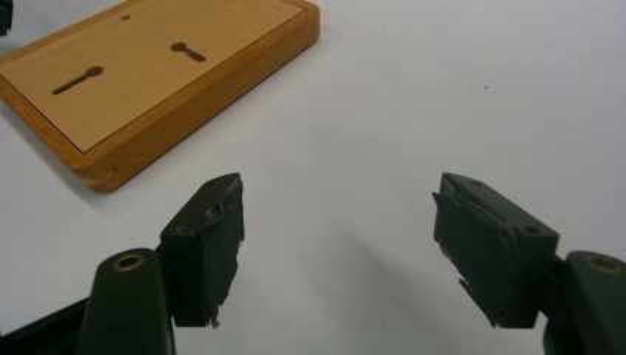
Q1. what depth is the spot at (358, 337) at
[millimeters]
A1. 115mm.

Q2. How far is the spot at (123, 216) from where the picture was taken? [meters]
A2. 0.148m.

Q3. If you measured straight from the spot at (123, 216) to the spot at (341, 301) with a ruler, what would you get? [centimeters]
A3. 10.6cm.

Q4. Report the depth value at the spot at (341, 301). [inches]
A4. 4.8in.

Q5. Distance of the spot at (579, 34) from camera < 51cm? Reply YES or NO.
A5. YES.

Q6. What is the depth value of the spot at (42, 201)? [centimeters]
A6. 15.4cm.

